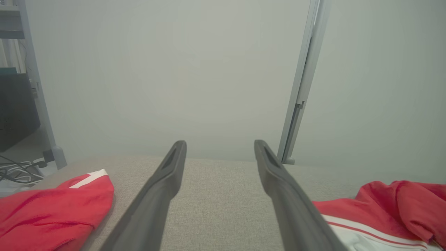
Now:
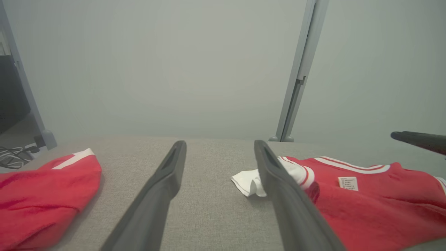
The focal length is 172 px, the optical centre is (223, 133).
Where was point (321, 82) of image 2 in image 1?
[319, 107]
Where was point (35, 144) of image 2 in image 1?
[43, 159]
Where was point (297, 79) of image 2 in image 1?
[296, 103]
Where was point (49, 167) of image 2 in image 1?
[67, 185]
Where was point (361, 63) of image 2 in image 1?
[356, 89]
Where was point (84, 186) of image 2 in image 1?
[99, 205]
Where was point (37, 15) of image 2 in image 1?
[59, 42]
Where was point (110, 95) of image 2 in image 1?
[121, 116]
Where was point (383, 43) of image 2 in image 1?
[377, 72]
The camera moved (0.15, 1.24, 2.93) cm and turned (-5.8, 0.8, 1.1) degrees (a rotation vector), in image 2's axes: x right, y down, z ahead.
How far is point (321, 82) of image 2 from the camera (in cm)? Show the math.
Match in image 1: (319, 107)
Lens distortion: small
Without the rotation = (319, 107) rotated by (5.8, -0.8, -1.1) degrees = (317, 87)
Parallax in y = 87 - 82 = 5 px, too small to triangulate
Depth by eye ≈ 64.7 cm
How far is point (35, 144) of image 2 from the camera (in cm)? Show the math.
Match in image 1: (43, 159)
Lens distortion: too large to triangulate
Depth by eye ≈ 88.5 cm
